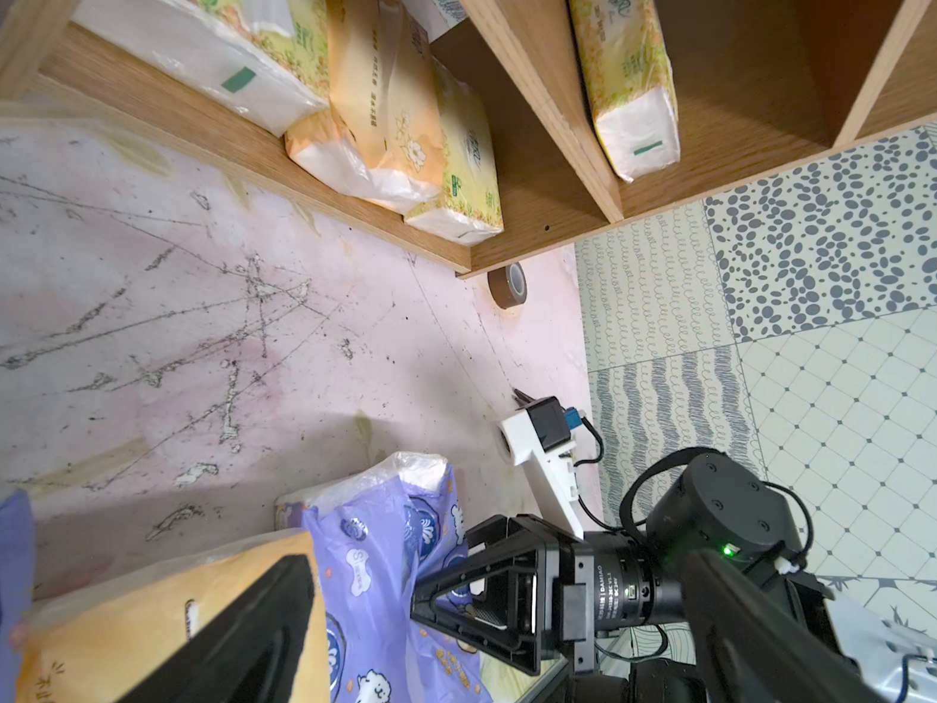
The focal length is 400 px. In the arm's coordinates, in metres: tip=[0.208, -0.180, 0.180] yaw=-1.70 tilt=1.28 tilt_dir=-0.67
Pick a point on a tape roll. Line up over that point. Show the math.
Tape roll: at (507, 279)
Going straight down, the gripper lands at: (221, 577)
Error right in the image ≈ 0.241 m
Error up in the image ≈ 0.290 m
Image right, in the arm's axes = (cos(yaw), sin(yaw)) = (cos(-1.70), sin(-1.70)) = (-0.129, -0.992)
Image up, in the arm's axes = (-sin(yaw), cos(yaw)) = (0.992, -0.129)
Move = error right × image right + error up × image up = 0.241 × (-0.129, -0.992) + 0.290 × (0.992, -0.129) = (0.257, -0.276) m
Goal = tip + move = (0.208, -0.180) + (0.257, -0.276) = (0.465, -0.456) m
Distance to move = √(0.257² + (-0.276)²) = 0.377 m
Already lined up (within 0.02 m)? 0.377 ≥ 0.02, so no
